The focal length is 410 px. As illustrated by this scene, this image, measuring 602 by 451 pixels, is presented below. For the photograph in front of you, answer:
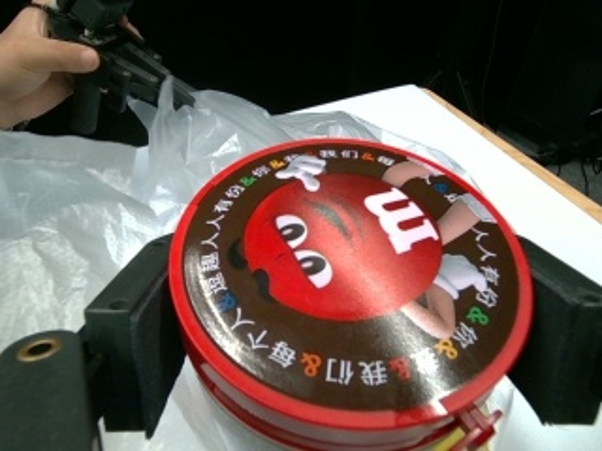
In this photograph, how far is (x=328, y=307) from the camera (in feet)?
0.232

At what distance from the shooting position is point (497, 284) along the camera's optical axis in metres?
0.074

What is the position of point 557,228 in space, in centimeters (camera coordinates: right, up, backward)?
(24.9, -0.3, -39.5)

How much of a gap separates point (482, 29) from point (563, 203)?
118.2 centimetres

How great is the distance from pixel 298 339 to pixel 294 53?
1.359 m

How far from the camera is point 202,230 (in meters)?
0.081

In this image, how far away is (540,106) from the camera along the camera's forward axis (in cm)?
148.9

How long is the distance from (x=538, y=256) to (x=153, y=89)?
1.109ft

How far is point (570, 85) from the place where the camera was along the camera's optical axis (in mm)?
1382

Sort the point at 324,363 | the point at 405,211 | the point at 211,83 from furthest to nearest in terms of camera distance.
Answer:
the point at 211,83 > the point at 405,211 > the point at 324,363

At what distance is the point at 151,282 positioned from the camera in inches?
2.93

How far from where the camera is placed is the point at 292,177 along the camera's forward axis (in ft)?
0.299

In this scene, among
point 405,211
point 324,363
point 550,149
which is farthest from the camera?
point 550,149

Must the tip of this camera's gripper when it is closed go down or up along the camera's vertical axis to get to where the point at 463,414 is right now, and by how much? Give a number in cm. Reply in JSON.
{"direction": "down", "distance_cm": 2.1}

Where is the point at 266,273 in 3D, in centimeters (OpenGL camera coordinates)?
(-0.6, -0.9, -7.5)

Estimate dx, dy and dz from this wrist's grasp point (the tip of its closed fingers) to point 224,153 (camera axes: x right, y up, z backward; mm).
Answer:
(-74, 71, -240)

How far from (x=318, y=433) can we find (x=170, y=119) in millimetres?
343

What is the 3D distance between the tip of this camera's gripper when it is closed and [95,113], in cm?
37.3

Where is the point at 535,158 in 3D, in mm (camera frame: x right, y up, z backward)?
(900, 257, -1569)

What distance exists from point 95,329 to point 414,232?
61 mm

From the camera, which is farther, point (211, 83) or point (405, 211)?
point (211, 83)

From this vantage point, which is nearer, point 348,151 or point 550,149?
point 348,151

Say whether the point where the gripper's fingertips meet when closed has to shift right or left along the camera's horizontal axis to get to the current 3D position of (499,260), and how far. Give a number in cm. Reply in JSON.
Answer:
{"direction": "right", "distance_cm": 3.0}

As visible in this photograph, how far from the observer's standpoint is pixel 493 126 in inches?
59.99

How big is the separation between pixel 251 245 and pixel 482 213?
1.91 inches

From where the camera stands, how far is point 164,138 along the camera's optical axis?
35.8 centimetres

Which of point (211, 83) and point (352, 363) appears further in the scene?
point (211, 83)
